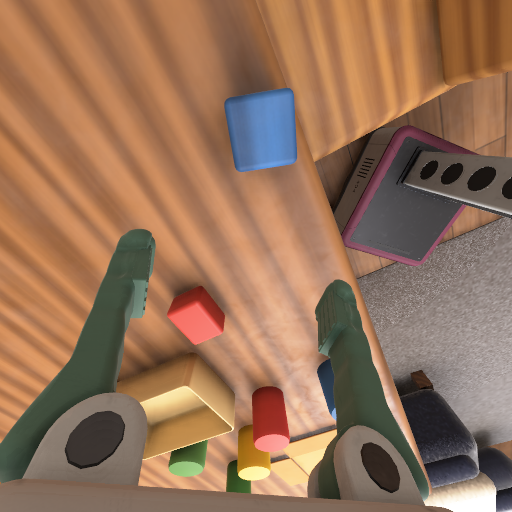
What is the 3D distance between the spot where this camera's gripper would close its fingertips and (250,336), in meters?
0.219

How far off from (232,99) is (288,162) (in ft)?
0.190

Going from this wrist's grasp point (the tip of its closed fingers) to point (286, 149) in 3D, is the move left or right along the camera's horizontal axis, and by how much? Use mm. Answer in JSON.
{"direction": "right", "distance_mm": 31}

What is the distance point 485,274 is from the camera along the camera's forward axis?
1.229 meters

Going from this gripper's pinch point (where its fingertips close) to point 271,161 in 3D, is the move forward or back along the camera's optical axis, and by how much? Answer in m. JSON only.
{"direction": "forward", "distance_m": 0.037}

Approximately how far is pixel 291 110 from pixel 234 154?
50 millimetres

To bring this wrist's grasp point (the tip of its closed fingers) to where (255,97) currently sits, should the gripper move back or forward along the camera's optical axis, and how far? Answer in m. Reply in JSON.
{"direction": "forward", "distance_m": 0.019}

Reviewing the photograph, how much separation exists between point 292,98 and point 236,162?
0.058 metres

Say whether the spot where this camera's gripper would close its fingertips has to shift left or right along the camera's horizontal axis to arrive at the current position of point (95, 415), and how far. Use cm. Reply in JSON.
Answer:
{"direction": "left", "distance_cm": 2.5}

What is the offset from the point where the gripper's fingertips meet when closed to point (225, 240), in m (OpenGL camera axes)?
(-0.027, 0.030, -0.120)

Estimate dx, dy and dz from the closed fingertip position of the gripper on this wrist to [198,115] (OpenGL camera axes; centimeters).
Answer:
(-4.3, 13.7, -6.4)

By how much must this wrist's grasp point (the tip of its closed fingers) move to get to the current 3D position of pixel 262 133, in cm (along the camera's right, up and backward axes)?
(1.2, 10.1, -2.8)

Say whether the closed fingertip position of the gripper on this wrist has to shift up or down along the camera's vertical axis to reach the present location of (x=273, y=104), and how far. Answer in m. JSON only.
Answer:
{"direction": "up", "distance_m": 0.117}

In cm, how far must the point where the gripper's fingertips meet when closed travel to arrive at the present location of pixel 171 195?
14.4

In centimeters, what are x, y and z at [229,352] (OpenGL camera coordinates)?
(-4.0, -14.7, -34.1)

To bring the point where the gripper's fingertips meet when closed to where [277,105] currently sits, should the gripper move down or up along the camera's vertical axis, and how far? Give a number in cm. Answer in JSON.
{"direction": "up", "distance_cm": 11.7}

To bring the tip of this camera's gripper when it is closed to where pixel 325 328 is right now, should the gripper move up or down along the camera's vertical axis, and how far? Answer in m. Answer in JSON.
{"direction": "down", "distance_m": 0.026}

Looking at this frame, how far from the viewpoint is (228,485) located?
0.470 m

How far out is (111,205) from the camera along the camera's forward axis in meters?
0.231

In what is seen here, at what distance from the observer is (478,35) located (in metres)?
0.332
